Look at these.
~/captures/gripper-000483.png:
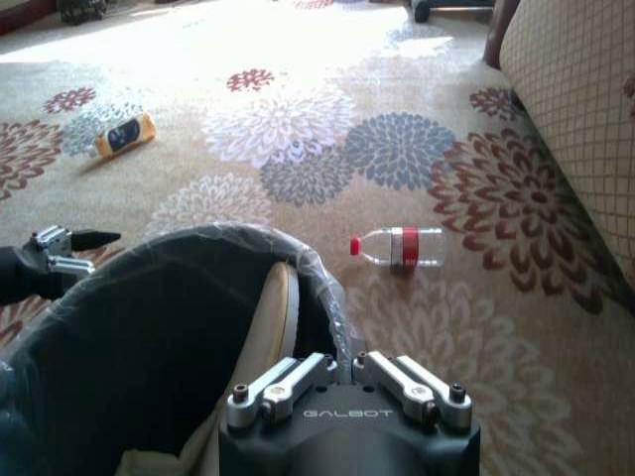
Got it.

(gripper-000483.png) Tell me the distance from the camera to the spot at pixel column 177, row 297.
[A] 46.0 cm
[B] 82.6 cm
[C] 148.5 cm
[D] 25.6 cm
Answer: D
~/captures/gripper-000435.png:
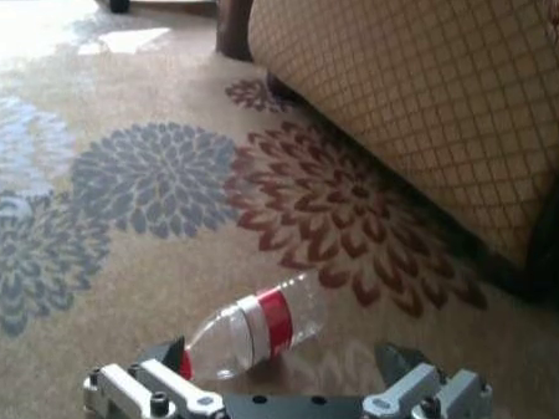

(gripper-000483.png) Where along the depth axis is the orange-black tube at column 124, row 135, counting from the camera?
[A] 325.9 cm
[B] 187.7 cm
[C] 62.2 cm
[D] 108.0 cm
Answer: D
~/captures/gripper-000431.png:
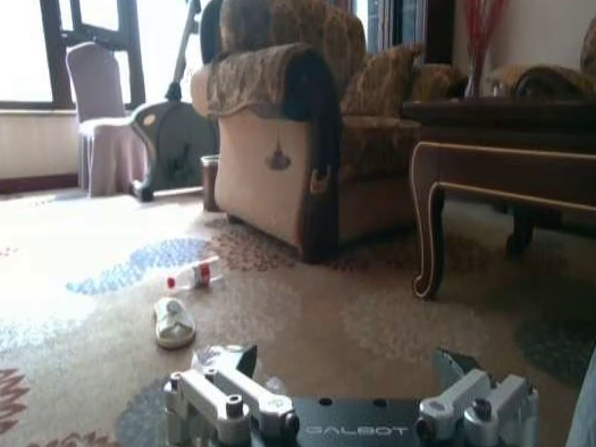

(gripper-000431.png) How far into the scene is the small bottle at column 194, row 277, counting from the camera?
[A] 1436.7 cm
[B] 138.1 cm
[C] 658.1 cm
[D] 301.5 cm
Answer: B
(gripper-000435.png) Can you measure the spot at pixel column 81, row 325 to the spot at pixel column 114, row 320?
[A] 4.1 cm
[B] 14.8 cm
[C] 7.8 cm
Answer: A
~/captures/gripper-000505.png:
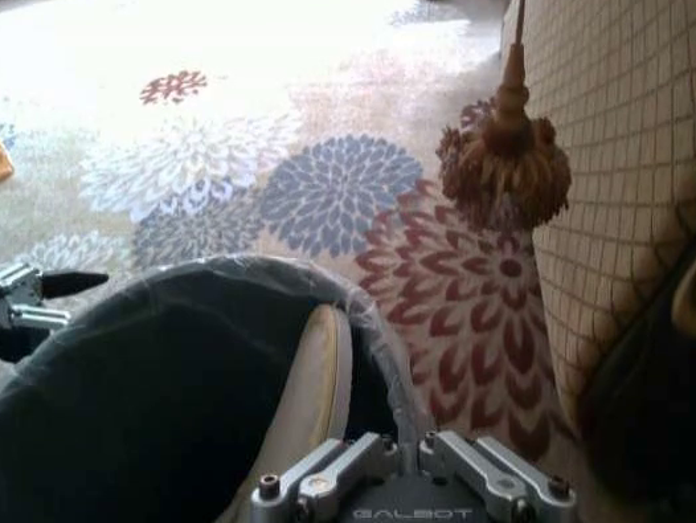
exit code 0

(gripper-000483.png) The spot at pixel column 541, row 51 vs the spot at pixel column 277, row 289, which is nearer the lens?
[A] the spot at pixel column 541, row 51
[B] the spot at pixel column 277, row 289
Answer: B
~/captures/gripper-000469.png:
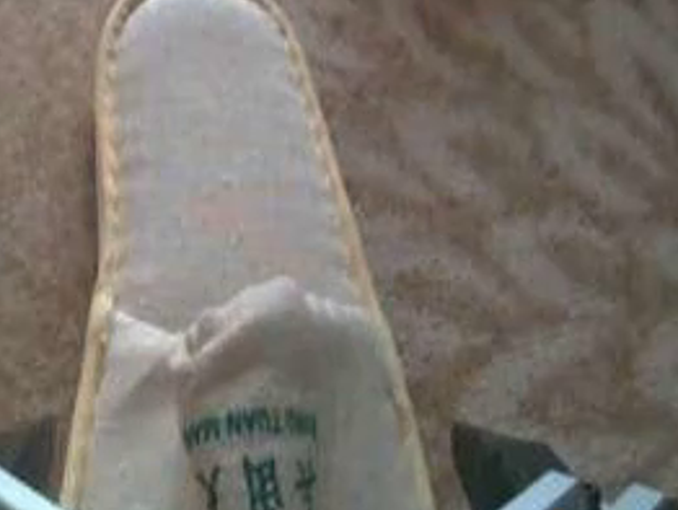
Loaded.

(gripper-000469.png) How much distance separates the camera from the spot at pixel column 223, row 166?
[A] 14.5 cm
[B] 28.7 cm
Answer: B
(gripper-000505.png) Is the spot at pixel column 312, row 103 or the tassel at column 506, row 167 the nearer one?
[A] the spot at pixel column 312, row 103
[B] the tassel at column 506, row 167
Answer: B
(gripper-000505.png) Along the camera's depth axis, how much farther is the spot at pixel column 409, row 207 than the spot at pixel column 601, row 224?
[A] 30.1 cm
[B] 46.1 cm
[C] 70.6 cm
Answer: B
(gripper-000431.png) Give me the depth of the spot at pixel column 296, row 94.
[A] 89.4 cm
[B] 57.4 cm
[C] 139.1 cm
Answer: C
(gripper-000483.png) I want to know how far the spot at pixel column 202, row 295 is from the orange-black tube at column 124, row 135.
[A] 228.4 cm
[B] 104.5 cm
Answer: B
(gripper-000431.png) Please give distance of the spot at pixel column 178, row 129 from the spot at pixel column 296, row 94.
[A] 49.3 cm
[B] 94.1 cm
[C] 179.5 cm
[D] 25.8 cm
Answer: C
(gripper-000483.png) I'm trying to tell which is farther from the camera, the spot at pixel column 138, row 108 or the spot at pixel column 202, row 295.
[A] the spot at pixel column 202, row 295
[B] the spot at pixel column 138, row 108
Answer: B
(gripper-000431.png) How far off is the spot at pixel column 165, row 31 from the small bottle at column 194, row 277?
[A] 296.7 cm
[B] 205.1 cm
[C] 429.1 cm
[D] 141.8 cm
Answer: A
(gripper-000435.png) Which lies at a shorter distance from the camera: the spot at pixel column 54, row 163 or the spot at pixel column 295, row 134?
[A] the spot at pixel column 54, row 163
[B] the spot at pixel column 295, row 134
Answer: A
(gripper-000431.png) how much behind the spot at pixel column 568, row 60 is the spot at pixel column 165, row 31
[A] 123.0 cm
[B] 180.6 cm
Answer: A
